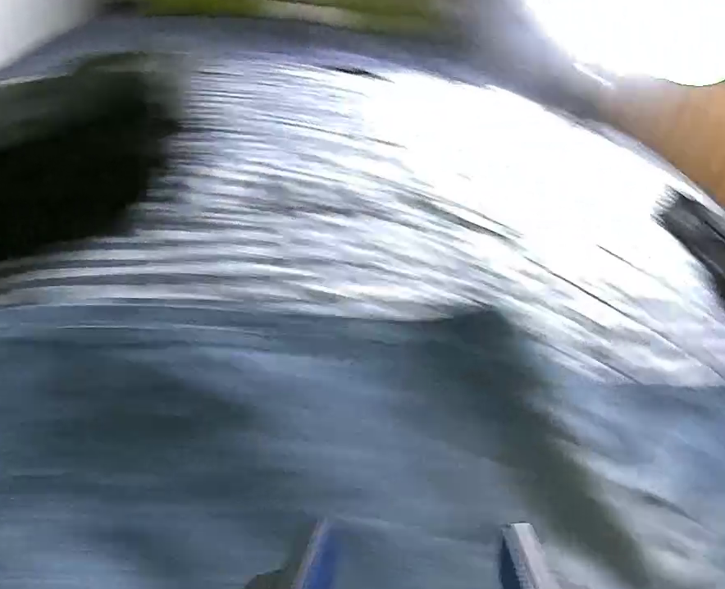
Taking point 103,71 as the reference, how far behind it is point 631,195 in depth? By about 32.2cm.
Report the depth value at point 492,556. About 18.6cm from the camera.
Estimate the distance that separates point 492,556 and point 103,71. approx 37.7cm
depth of point 668,145 Approximately 89.7cm.
Give the depth of point 425,521 relative to the camera. 19.5cm, roughly.
Camera-to-point 113,117 range? About 27.3cm.
How far is point 697,436 from where the picture was taken? Approximately 27.1cm.
